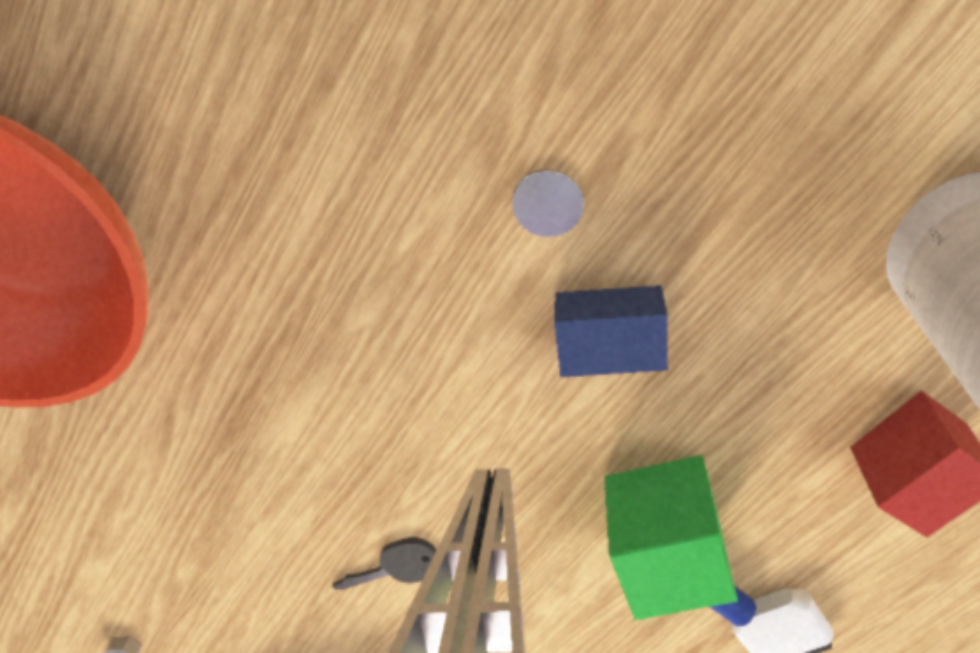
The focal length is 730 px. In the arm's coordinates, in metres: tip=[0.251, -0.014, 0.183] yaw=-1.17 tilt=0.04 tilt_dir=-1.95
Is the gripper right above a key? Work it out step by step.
Key: at (396, 564)
Where the gripper would land: (515, 293)
Error right in the picture ≈ -0.061 m
Error up in the picture ≈ -0.129 m
Picture right, in the arm's axes = (cos(yaw), sin(yaw)) = (cos(-1.17), sin(-1.17)) = (0.390, -0.921)
Picture up, in the arm's axes = (-sin(yaw), cos(yaw)) = (0.921, 0.390)
Move = error right × picture right + error up × picture up = -0.061 × (0.390, -0.921) + (-0.129) × (0.921, 0.390) = (-0.143, 0.006) m
New position = tip + move = (0.251, -0.014) + (-0.143, 0.006) = (0.108, -0.008) m
Distance to move = √((-0.143)² + 0.006²) = 0.143 m
Lined up (within 0.02 m)? 0.143 ≥ 0.02, so no
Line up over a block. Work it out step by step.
Block: at (611, 331)
Where the gripper would land: (515, 293)
Error right in the picture ≈ 0.030 m
Error up in the picture ≈ -0.005 m
Picture right, in the arm's axes = (cos(yaw), sin(yaw)) = (cos(-1.17), sin(-1.17)) = (0.390, -0.921)
Picture up, in the arm's axes = (-sin(yaw), cos(yaw)) = (0.921, 0.390)
Move = error right × picture right + error up × picture up = 0.030 × (0.390, -0.921) + (-0.005) × (0.921, 0.390) = (0.007, -0.030) m
New position = tip + move = (0.251, -0.014) + (0.007, -0.030) = (0.258, -0.044) m
Distance to move = √(0.007² + (-0.030)²) = 0.031 m
Lined up to begin with (within 0.02 m)? 0.031 ≥ 0.02, so no
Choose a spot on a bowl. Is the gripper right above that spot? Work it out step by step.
Bowl: at (44, 271)
Where the gripper would land: (515, 293)
Error right in the picture ≈ -0.144 m
Error up in the picture ≈ 0.017 m
Picture right, in the arm's axes = (cos(yaw), sin(yaw)) = (cos(-1.17), sin(-1.17)) = (0.390, -0.921)
Picture up, in the arm's axes = (-sin(yaw), cos(yaw)) = (0.921, 0.390)
Move = error right × picture right + error up × picture up = -0.144 × (0.390, -0.921) + 0.017 × (0.921, 0.390) = (-0.041, 0.139) m
New position = tip + move = (0.251, -0.014) + (-0.041, 0.139) = (0.210, 0.125) m
Distance to move = √((-0.041)² + 0.139²) = 0.145 m
Lined up (within 0.02 m)? 0.145 ≥ 0.02, so no
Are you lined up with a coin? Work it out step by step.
Coin: at (548, 203)
Where the gripper would land: (515, 293)
Error right in the picture ≈ 0.013 m
Error up in the picture ≈ 0.033 m
Picture right, in the arm's axes = (cos(yaw), sin(yaw)) = (cos(-1.17), sin(-1.17)) = (0.390, -0.921)
Picture up, in the arm's axes = (-sin(yaw), cos(yaw)) = (0.921, 0.390)
Move = error right × picture right + error up × picture up = 0.013 × (0.390, -0.921) + 0.033 × (0.921, 0.390) = (0.035, 0.001) m
New position = tip + move = (0.251, -0.014) + (0.035, 0.001) = (0.286, -0.013) m
Distance to move = √(0.035² + 0.001²) = 0.035 m
Lined up (within 0.02 m)? 0.035 ≥ 0.02, so no
